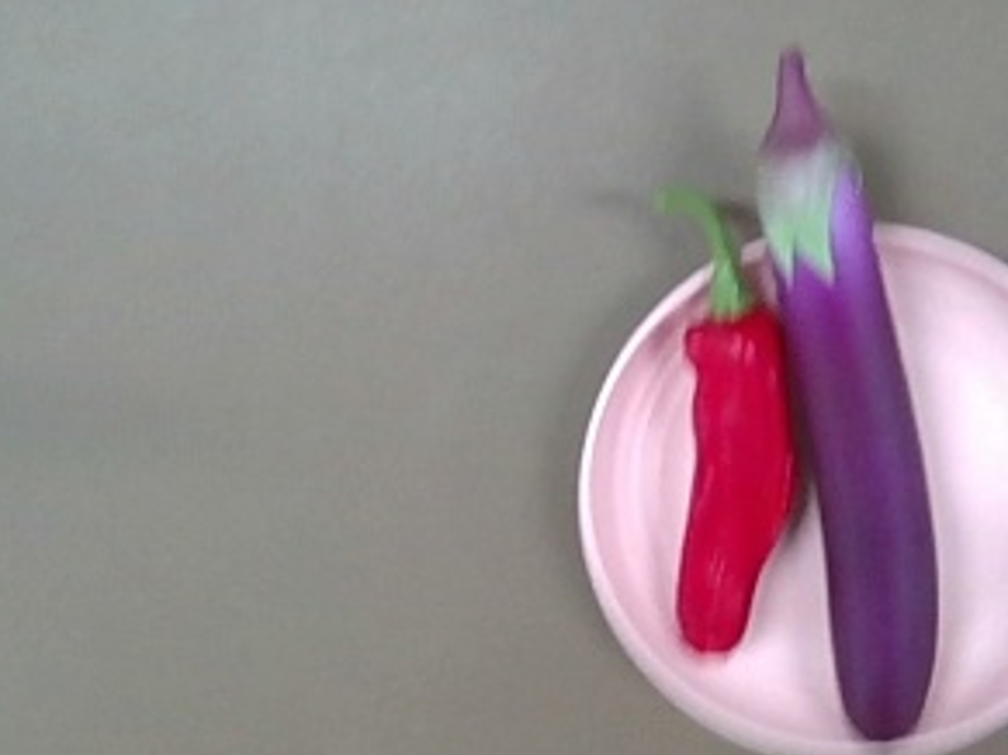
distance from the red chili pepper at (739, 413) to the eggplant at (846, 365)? 4.4 cm
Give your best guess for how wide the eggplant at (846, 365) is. 3.9 cm
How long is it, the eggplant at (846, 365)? 25.0 cm
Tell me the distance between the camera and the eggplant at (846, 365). 45.3 cm
